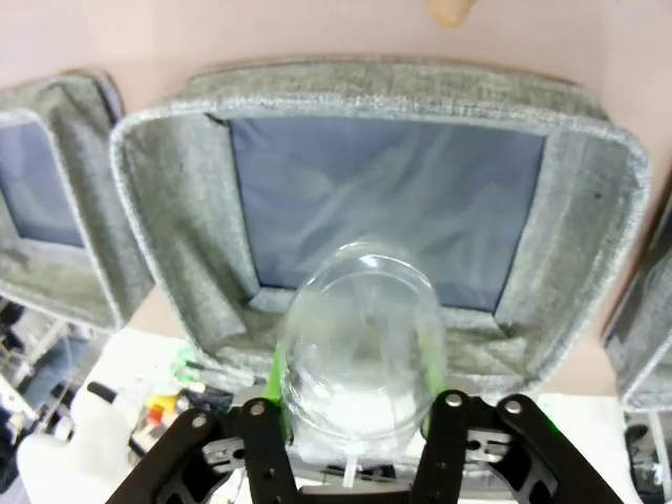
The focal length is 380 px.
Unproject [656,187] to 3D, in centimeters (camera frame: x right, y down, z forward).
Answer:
(23.9, -5.3, 21.2)

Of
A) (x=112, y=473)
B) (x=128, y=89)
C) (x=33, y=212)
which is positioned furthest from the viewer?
(x=112, y=473)

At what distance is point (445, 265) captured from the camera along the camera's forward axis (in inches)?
11.48

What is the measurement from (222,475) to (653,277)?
12.23 inches

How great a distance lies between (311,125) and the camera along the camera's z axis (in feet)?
0.788

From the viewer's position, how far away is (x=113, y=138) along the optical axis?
171mm

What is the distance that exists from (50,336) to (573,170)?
2.597m

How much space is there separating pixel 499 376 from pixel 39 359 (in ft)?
7.911

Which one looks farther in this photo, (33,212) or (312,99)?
(33,212)

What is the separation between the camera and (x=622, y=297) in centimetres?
27.6

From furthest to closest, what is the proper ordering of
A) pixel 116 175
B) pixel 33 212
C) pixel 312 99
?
pixel 33 212 → pixel 116 175 → pixel 312 99

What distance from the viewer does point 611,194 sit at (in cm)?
18.0

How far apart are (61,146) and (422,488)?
275mm

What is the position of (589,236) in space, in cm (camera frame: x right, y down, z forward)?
(16.1, -1.4, 20.8)

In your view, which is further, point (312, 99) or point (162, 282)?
point (162, 282)

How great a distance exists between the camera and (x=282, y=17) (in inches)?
8.05

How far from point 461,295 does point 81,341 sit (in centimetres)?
266.9

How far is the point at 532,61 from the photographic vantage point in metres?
0.190

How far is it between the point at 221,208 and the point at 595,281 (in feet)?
0.872

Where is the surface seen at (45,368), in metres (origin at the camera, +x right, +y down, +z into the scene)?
(-1.706, 0.641, 1.749)

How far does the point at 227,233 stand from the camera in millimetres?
301

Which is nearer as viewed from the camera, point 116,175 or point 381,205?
point 116,175

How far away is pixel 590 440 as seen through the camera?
451 millimetres
